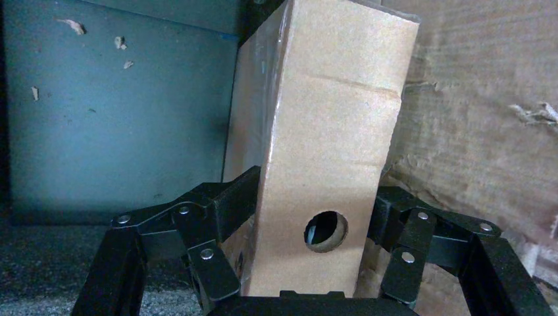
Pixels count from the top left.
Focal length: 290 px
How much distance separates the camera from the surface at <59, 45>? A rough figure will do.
about 22 cm
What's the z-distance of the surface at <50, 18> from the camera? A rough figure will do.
about 21 cm
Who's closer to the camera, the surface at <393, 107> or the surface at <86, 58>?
the surface at <393, 107>
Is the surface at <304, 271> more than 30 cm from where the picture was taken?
no
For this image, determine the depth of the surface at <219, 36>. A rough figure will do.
about 25 cm
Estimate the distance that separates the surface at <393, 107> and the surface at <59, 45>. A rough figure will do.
about 25 cm
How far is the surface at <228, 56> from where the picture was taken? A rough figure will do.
about 25 cm
